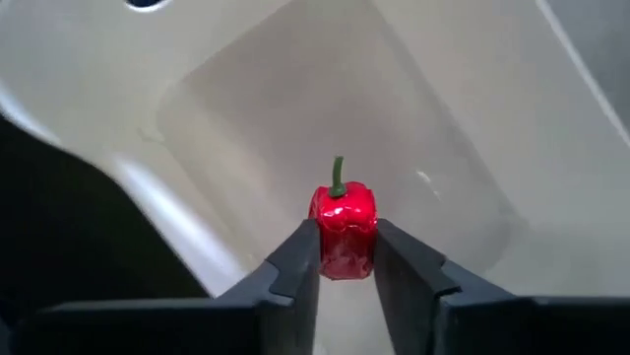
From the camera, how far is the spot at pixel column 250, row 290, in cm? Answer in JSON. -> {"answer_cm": 6.1}
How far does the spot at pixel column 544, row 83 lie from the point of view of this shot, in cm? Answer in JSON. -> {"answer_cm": 11.1}
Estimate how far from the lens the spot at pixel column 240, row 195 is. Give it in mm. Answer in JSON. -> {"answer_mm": 161}
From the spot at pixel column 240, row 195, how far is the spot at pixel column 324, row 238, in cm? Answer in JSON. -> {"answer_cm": 7.6}
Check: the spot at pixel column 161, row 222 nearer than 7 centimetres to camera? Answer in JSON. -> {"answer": false}
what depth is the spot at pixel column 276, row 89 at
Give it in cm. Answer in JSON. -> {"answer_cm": 16.1}
